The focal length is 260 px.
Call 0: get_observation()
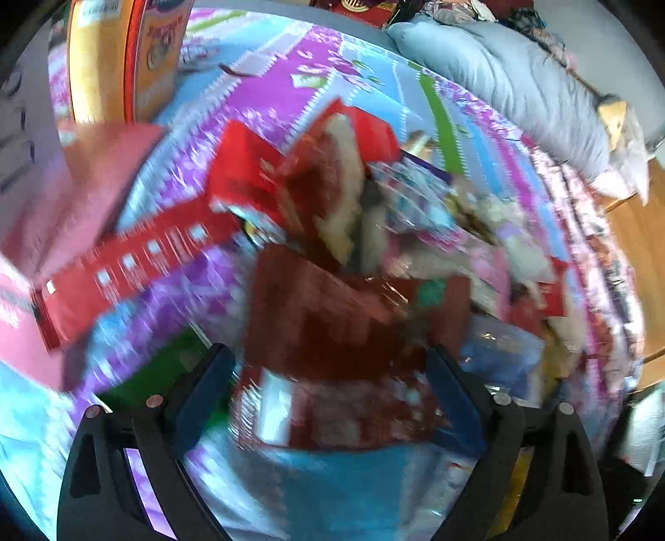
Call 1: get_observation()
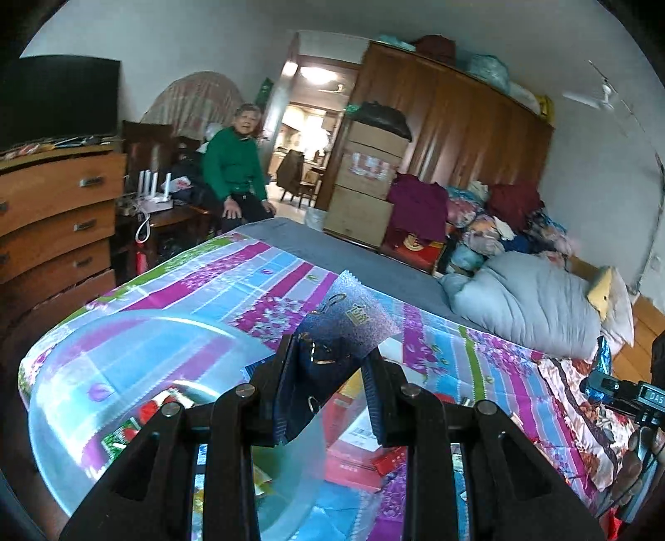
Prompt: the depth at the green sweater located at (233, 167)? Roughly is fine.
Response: 149 centimetres

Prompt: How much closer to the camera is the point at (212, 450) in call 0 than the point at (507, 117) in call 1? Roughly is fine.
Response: 148 centimetres

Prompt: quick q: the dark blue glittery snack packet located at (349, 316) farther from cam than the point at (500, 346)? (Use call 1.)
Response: nope

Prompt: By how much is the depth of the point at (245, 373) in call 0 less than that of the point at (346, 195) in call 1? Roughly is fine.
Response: 163 centimetres

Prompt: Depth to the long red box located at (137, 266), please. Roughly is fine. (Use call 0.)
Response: 9 centimetres

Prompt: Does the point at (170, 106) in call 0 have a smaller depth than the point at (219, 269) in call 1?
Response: yep

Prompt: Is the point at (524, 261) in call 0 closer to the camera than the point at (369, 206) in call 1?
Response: yep

